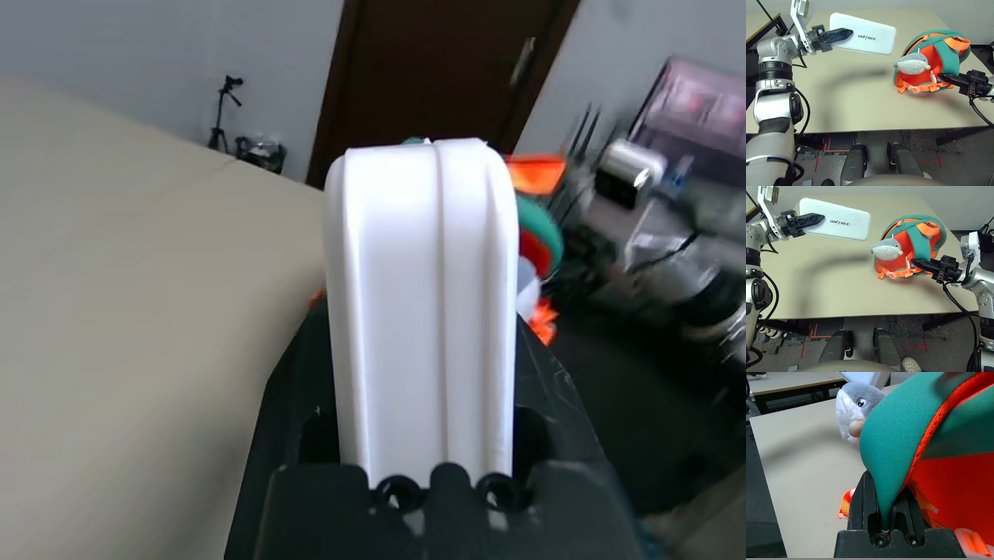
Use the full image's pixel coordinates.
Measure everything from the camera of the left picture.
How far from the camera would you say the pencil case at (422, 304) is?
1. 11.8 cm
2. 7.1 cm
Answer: 2
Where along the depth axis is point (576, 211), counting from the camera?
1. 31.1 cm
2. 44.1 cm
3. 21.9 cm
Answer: 2
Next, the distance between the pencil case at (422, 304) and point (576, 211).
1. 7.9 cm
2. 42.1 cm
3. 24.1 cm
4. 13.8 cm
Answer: 2
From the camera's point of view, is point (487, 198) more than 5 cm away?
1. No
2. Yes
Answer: 2
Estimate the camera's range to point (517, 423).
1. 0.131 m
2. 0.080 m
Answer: 2
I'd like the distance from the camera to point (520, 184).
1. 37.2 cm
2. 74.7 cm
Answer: 1
